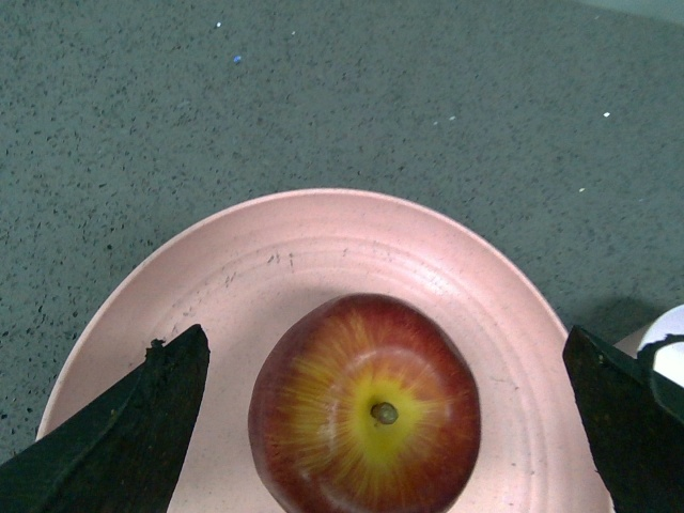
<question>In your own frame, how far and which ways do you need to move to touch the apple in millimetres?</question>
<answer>left 3 millimetres, down 31 millimetres, forward 7 millimetres</answer>
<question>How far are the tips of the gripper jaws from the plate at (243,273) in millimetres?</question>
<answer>110 millimetres</answer>
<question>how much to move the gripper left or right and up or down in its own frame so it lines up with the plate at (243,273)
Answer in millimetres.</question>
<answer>left 55 millimetres, down 35 millimetres</answer>
